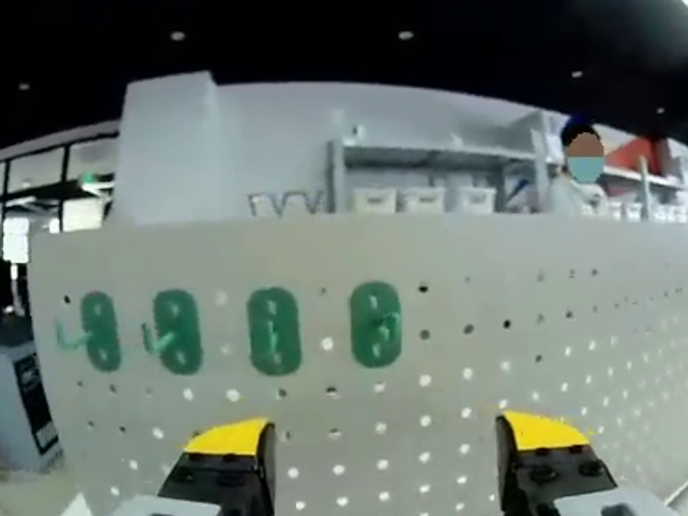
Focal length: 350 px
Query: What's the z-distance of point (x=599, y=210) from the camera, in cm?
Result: 127.0 centimeters
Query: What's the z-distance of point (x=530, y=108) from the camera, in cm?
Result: 284.8 centimeters
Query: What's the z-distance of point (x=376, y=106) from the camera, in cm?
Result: 269.5 centimeters
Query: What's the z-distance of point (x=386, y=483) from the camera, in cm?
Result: 17.8 centimeters
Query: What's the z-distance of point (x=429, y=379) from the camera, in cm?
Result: 18.0 centimeters
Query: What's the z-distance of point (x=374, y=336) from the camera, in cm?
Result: 17.7 centimeters
